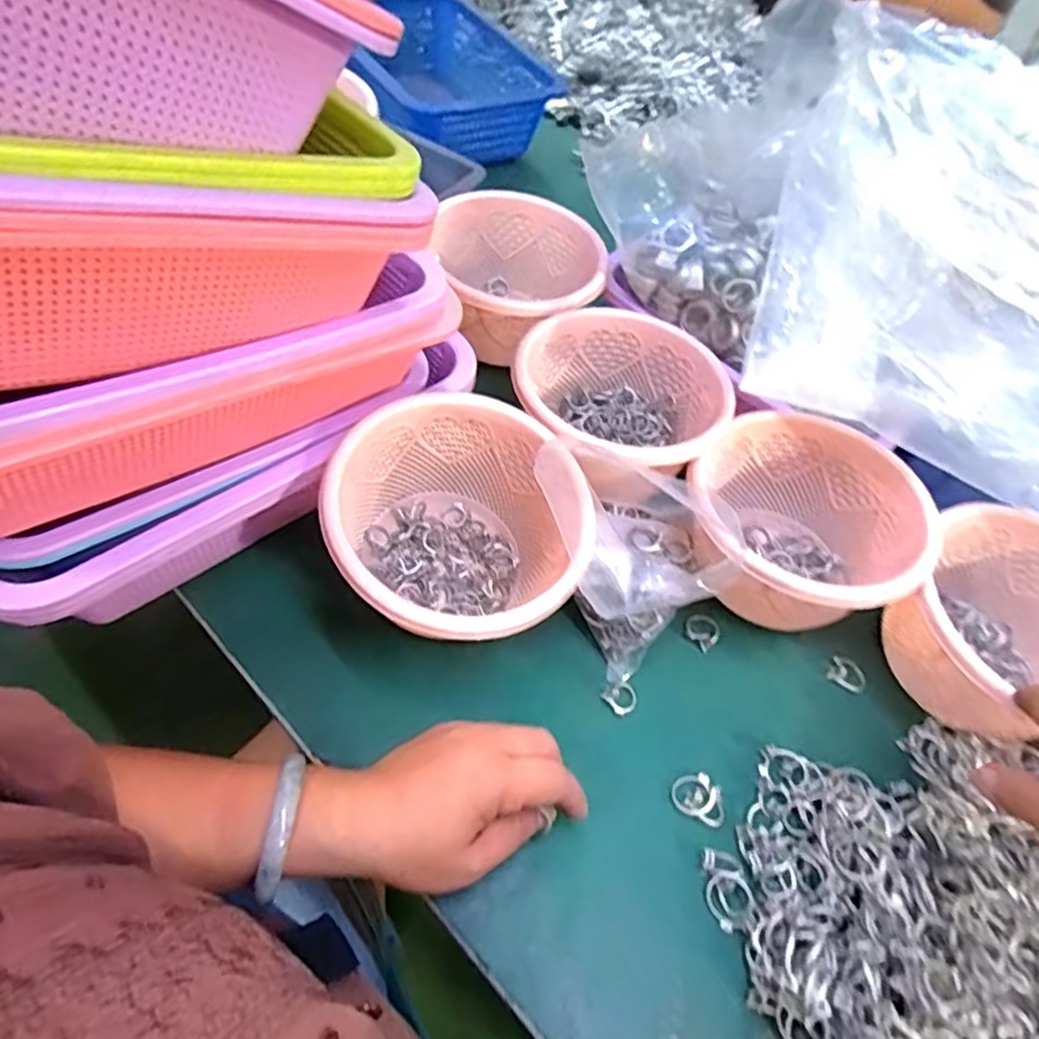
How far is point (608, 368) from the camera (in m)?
0.437
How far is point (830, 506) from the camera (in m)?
0.397
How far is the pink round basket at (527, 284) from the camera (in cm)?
54.8
